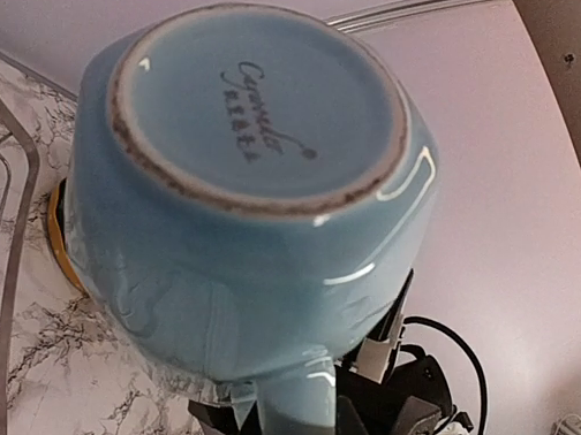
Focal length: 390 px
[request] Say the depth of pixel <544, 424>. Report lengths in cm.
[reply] 67.5
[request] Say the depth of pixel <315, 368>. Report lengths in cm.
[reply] 6.8
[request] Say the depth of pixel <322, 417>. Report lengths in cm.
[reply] 7.0
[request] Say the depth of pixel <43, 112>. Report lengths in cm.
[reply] 48.6
